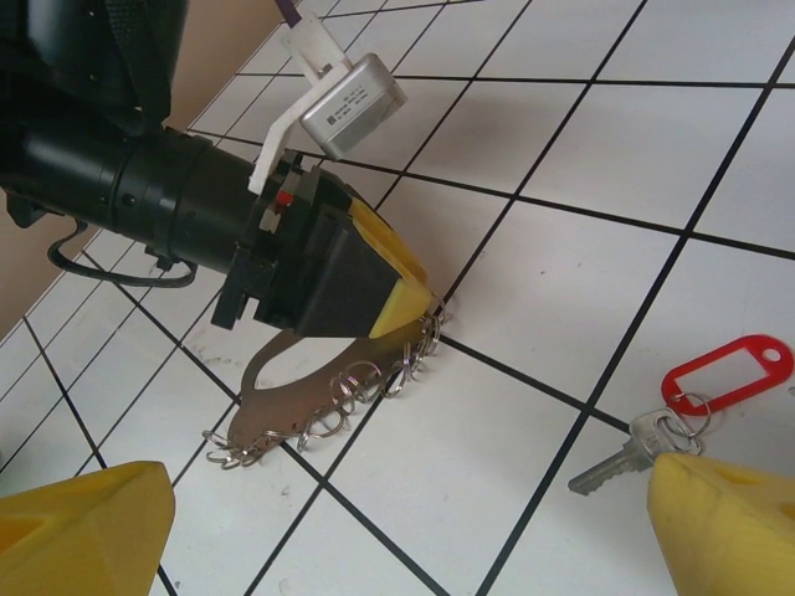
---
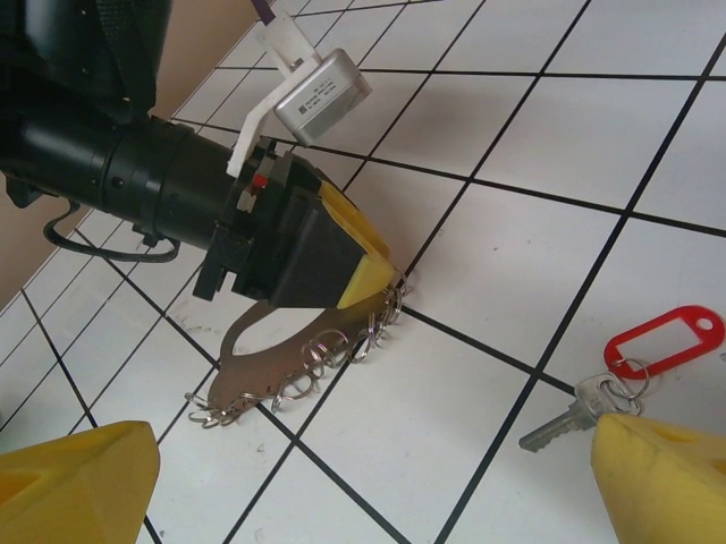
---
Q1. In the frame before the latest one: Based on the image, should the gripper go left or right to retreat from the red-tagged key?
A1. left

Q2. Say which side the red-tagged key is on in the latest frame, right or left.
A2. right

